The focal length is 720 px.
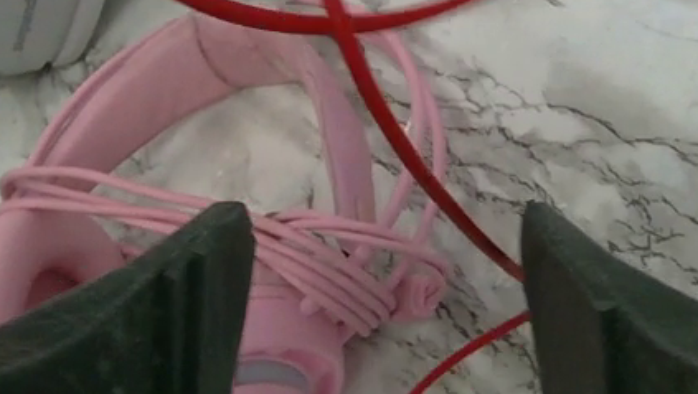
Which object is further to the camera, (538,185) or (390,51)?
(390,51)

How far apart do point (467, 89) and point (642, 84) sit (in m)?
0.071

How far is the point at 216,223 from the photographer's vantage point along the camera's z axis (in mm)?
130

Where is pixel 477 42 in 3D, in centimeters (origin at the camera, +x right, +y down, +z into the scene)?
(5.6, -6.7, 30.2)

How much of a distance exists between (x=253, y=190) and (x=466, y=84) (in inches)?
4.25

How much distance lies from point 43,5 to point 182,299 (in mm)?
308

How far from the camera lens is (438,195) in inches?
10.92

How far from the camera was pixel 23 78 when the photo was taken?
42.6cm

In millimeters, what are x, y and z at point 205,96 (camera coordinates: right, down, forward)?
(-68, -48, 345)

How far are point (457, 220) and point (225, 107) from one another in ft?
0.453

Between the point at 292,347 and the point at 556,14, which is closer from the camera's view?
the point at 292,347

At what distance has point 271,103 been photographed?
13.47 inches

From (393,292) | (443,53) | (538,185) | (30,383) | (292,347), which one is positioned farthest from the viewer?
(443,53)

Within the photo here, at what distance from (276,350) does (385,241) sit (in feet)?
0.157

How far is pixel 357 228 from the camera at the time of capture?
0.236 meters

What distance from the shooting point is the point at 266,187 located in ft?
1.079

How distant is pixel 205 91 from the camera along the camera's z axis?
1.122 feet

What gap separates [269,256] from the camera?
228 millimetres

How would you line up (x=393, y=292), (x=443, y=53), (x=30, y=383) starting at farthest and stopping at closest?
1. (x=443, y=53)
2. (x=393, y=292)
3. (x=30, y=383)

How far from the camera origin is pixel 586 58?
0.913ft

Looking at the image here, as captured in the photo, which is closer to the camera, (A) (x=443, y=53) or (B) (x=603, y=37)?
(B) (x=603, y=37)

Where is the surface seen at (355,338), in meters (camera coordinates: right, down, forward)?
(0.003, 0.055, 0.288)
